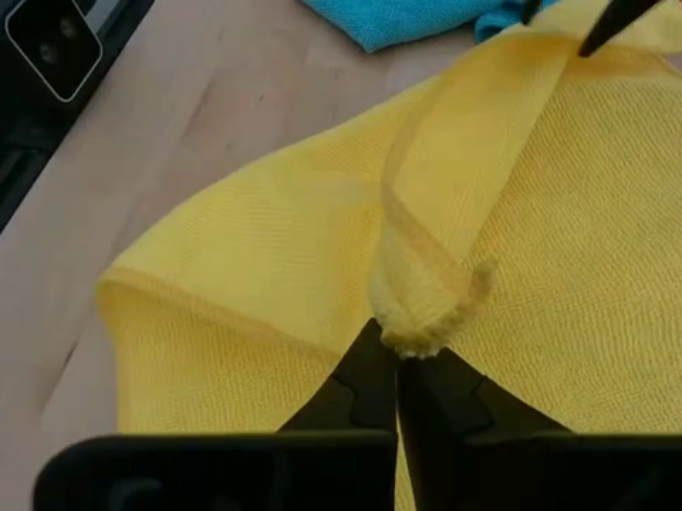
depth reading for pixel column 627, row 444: 0.035 m.
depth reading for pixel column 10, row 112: 0.237 m.
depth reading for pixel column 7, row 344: 0.181 m.
